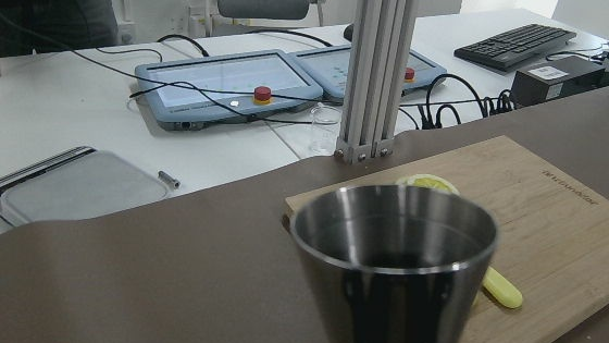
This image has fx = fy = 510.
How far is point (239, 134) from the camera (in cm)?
83.0
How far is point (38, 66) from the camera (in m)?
0.96
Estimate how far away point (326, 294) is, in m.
0.19
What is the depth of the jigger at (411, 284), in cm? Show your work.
Actual size: about 6.4 cm
Endpoints: (309, 284), (480, 284)
Apparent size = 480 - 309 = 171 px
Depth = focal length * actual size / apparent size = 510 * 6.4 / 171 = 19.1 cm
